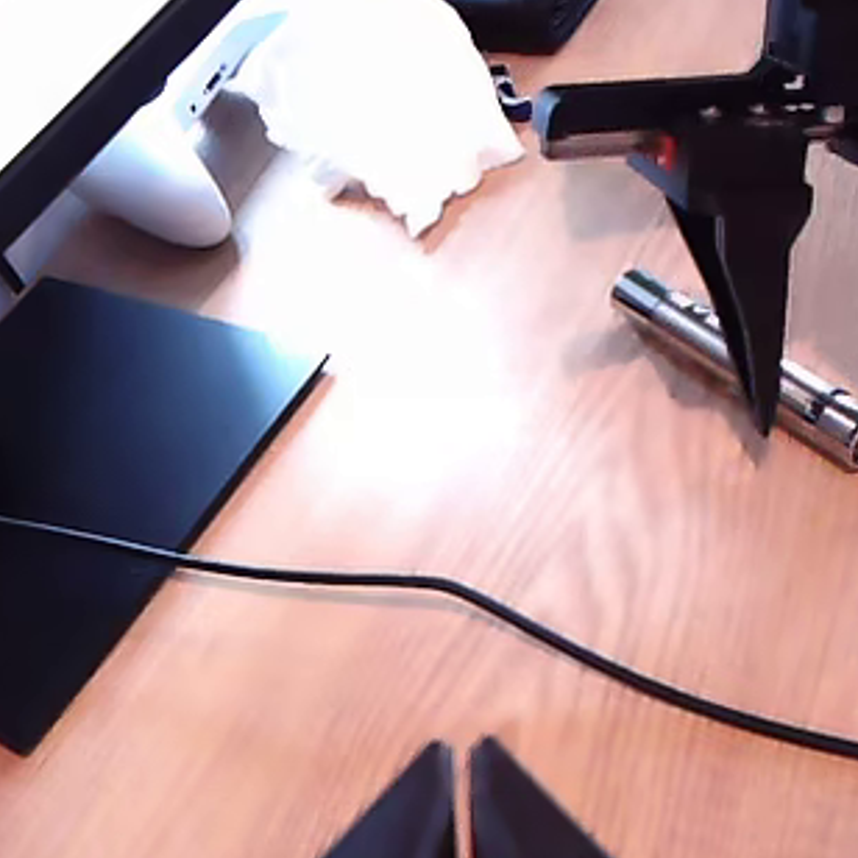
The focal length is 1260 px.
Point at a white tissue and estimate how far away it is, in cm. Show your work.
Position in the image: (371, 84)
Edge pixels: (295, 7), (473, 184)
Apparent size = sqrt((473 - 295)**2 + (184 - 7)**2) = 251 px
Actual size ~ 10.4 cm
Distance = focal length * actual size / apparent size = 1260 * 10.4 / 251 = 52.2 cm
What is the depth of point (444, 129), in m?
0.522
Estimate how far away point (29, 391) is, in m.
0.533
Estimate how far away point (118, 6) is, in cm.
41.8
